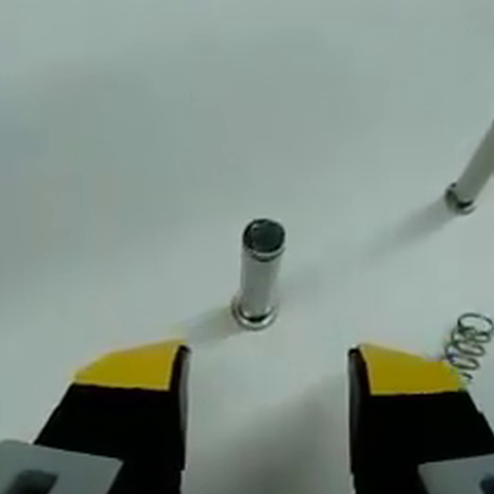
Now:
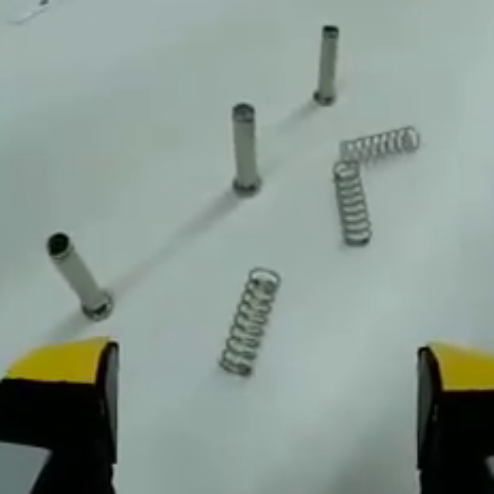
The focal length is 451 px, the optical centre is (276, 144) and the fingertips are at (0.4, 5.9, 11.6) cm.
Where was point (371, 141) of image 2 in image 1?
out of view
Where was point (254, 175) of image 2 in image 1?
[476, 192]
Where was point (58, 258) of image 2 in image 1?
[263, 256]
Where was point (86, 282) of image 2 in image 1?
[265, 283]
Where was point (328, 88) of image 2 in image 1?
out of view
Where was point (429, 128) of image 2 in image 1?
out of view
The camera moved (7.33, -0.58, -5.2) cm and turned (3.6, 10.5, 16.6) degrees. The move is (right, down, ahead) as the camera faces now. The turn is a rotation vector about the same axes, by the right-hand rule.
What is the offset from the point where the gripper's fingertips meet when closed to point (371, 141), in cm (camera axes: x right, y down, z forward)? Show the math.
In image 1: out of view, so can't triangulate
Depth by eye ≈ 28.3 cm
Right of the camera = (x - centre x) × depth / focal length = (371 - 276) × 28.3 / 451 = 6.0 cm
Down from the camera = (y - centre y) × depth / focal length = (141 - 144) × 28.3 / 451 = -0.2 cm
Offset = (right, down, depth) - fingertips = (6.0, -0.2, 28.3) - (0.4, 5.9, 11.6) = (5.6, -6.1, 16.7) cm
Between the fingers? no
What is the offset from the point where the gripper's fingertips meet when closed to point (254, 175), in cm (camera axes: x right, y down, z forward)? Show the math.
In image 1: (476, 192)
Lens distortion: too large to triangulate
Depth by eye ≈ 25.5 cm
Right of the camera = (x - centre x) × depth / focal length = (254 - 276) × 25.5 / 451 = -1.2 cm
Down from the camera = (y - centre y) × depth / focal length = (175 - 144) × 25.5 / 451 = 1.8 cm
Offset = (right, down, depth) - fingertips = (-1.2, 1.8, 25.5) - (0.4, 5.9, 11.6) = (-1.6, -4.1, 13.9) cm
Between the fingers? no
